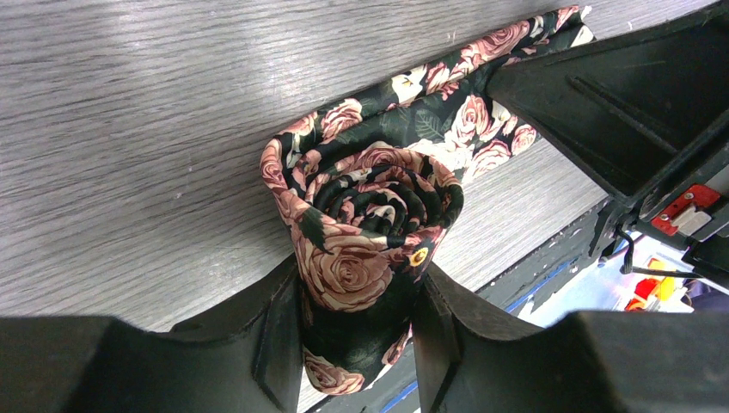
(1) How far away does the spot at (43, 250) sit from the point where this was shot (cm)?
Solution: 10.0
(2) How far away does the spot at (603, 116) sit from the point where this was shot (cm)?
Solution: 14.1
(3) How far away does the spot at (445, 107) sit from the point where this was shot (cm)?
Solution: 15.6
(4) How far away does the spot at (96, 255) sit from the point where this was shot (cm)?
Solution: 10.9
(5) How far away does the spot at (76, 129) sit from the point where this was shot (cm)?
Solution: 9.2
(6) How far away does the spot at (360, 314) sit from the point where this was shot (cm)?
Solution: 10.3
